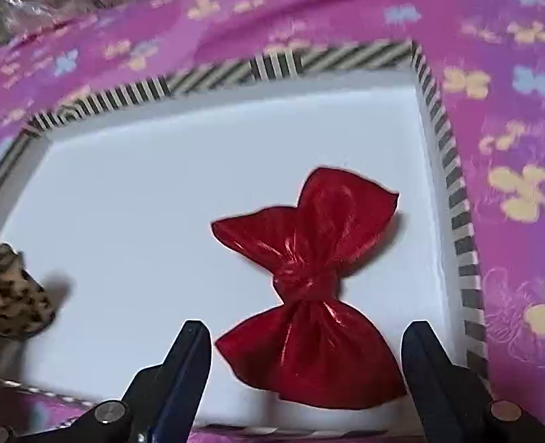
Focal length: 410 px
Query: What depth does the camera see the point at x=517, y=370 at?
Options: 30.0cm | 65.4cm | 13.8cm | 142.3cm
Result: 13.8cm
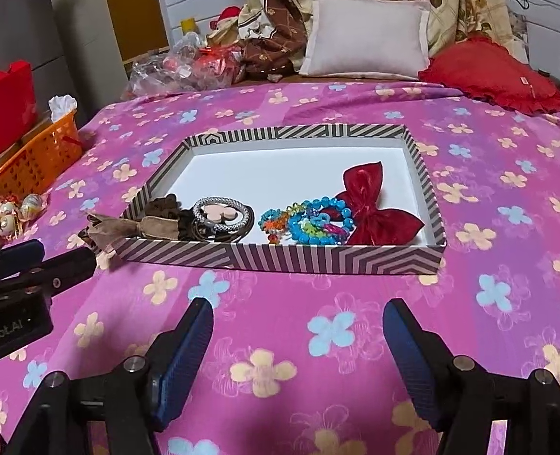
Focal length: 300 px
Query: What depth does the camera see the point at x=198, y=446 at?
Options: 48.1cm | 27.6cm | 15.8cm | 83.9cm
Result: 15.8cm
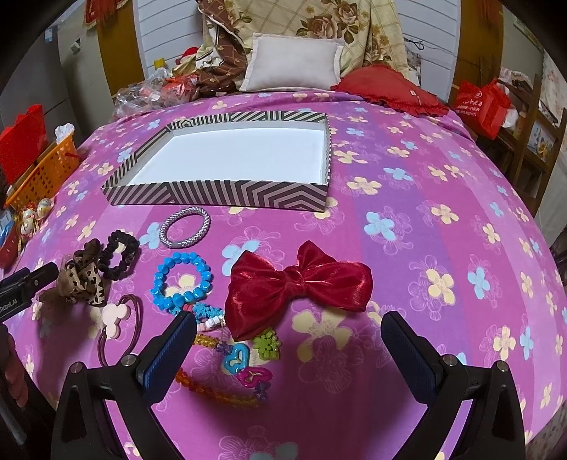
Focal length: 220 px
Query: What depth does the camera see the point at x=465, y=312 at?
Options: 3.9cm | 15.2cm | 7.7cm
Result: 15.2cm
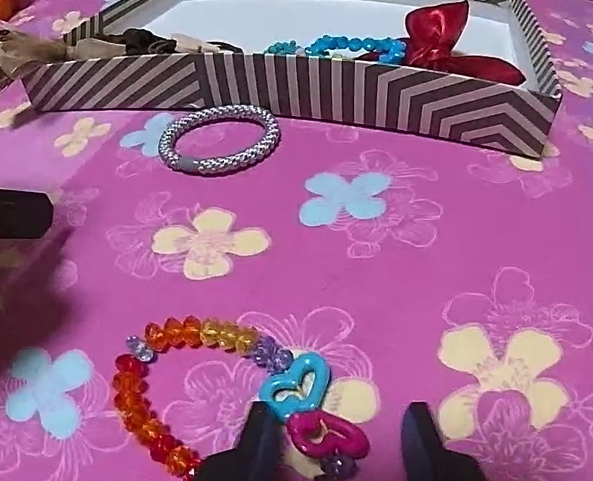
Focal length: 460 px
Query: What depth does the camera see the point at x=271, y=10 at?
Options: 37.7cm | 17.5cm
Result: 37.7cm
